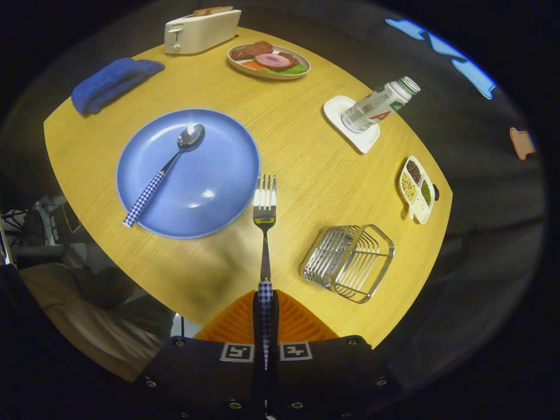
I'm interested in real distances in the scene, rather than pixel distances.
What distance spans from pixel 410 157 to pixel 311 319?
19.63 inches

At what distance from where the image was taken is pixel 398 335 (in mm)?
368

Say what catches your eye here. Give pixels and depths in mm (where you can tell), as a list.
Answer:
- spoon (168,168): 230 mm
- folded blue cloth (114,83)
- small divided dish (417,188): 387 mm
- blue plate (217,175): 259 mm
- wire cutlery holder (351,261)
- round wooden table (297,151): 312 mm

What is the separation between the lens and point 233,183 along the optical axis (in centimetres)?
26.2

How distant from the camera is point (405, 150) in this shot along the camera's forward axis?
1.373ft

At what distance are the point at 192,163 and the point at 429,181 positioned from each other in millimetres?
578

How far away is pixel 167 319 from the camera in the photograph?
38.1cm

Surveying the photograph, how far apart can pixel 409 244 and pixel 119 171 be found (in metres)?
0.592

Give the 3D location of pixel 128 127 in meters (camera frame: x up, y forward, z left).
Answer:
(0.171, 0.223, 0.260)

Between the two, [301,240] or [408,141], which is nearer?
[301,240]

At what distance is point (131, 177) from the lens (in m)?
0.210

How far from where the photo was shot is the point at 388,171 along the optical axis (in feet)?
1.250

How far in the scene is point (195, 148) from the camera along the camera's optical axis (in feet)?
0.823

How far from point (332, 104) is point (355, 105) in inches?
2.46

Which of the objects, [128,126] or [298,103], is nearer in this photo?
[128,126]

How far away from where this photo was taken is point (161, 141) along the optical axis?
0.232m

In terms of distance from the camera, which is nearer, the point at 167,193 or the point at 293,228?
the point at 167,193

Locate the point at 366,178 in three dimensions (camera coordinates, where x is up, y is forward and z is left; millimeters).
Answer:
(74, 354, -173)
